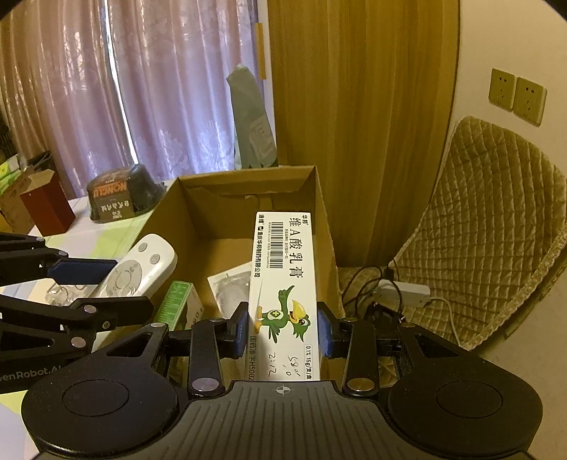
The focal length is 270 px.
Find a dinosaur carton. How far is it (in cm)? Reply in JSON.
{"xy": [282, 350], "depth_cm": 11.7}
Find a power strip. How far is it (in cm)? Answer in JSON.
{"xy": [416, 296], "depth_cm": 65.1}
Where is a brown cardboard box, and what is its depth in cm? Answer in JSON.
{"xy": [56, 211], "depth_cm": 46.8}
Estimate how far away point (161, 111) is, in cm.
122.5
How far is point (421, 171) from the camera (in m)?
0.70
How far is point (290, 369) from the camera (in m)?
0.11
